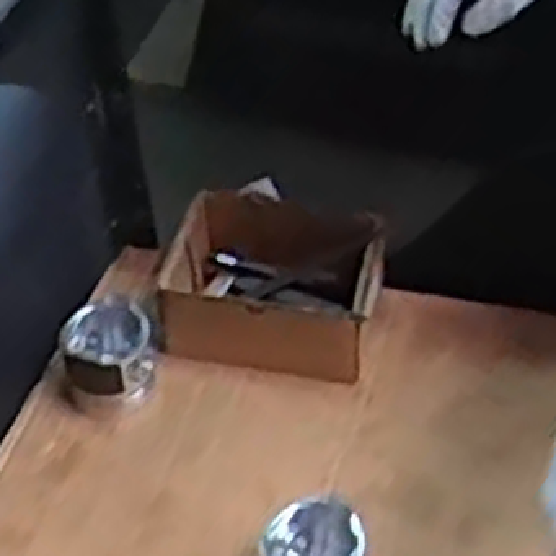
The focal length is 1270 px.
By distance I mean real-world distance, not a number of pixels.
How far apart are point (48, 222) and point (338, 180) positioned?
1.760ft

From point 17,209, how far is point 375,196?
0.61m

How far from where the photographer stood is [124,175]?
49.64 inches

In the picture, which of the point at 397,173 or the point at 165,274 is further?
the point at 397,173

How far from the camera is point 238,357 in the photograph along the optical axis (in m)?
1.20

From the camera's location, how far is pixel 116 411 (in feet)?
3.83

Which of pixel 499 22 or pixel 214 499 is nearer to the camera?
pixel 499 22

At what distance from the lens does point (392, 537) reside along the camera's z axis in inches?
41.24

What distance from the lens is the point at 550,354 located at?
3.826ft

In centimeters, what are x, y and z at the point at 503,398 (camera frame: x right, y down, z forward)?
(20.8, 11.2, 117.4)

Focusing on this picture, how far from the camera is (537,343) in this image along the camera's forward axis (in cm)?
117.4

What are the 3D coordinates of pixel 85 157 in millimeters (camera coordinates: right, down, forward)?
(-181, -113, 1192)

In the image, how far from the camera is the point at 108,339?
1.16m

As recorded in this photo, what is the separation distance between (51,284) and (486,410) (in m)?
0.43

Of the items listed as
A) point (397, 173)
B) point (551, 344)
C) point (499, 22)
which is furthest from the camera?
point (397, 173)

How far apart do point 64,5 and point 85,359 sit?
31.2 centimetres

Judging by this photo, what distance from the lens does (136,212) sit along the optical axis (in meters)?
1.31

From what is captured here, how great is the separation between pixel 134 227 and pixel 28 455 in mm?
287

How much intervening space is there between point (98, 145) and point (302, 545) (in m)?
0.44

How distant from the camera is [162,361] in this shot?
47.55 inches

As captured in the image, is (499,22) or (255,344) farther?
(255,344)

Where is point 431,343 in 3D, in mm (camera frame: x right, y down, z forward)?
(144, 61, 1191)

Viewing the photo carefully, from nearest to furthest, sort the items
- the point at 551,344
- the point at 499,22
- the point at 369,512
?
1. the point at 499,22
2. the point at 369,512
3. the point at 551,344
